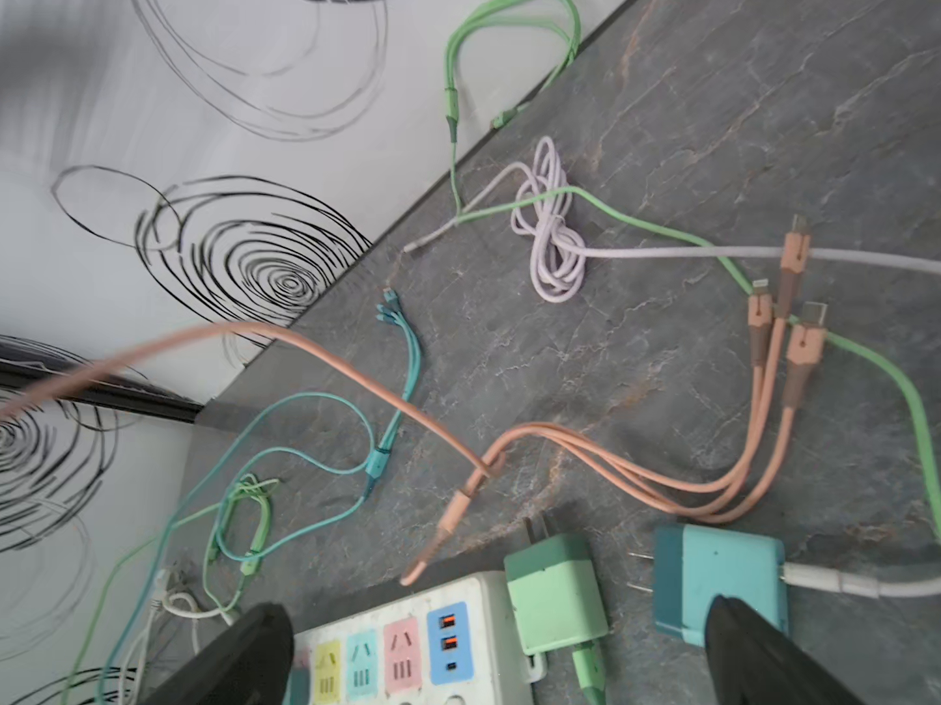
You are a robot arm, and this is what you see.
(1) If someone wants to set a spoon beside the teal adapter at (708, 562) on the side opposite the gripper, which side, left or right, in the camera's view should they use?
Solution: Right
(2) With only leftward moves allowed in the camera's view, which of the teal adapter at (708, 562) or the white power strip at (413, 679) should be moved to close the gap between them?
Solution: The teal adapter
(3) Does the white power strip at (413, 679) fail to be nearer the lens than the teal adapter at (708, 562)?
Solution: Yes
